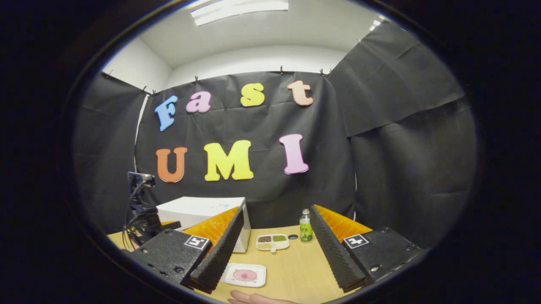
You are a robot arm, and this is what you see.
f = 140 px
The camera is separated from the spot at pixel [176, 125] by 85.2 cm.
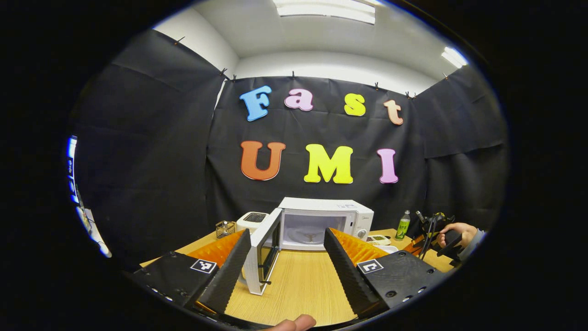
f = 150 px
The camera is separated from the microwave @ [327, 220] by 56.7 cm.
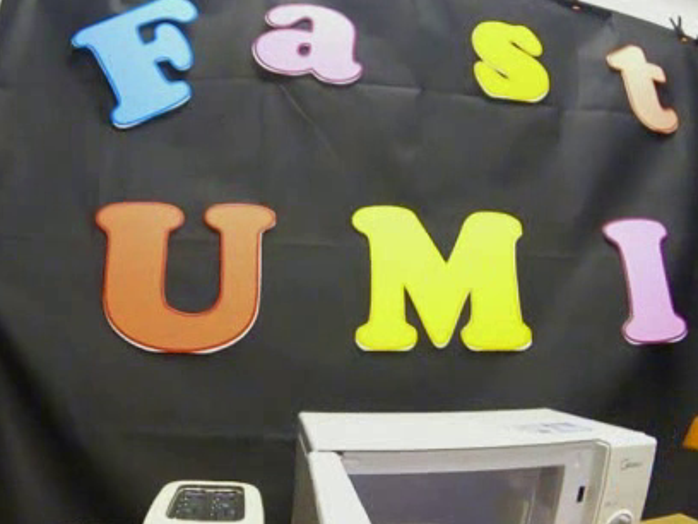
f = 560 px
The camera is separated from the spot at pixel [231, 250] by 91.2 cm.
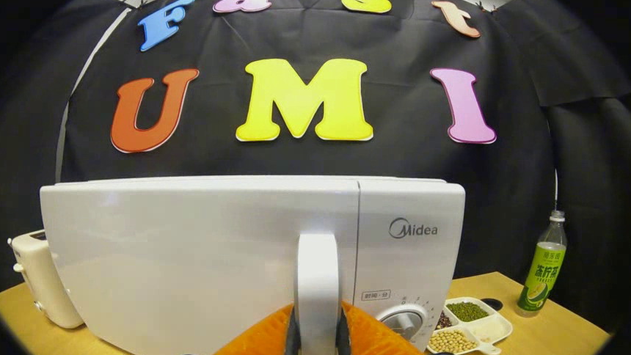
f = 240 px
The camera is separated from the white microwave oven @ [191, 260] by 11.8 cm.
